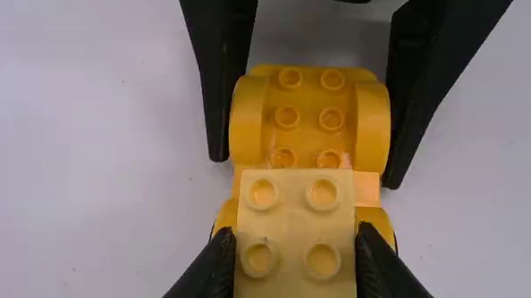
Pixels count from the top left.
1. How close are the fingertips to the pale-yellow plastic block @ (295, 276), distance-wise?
around 0.5 inches
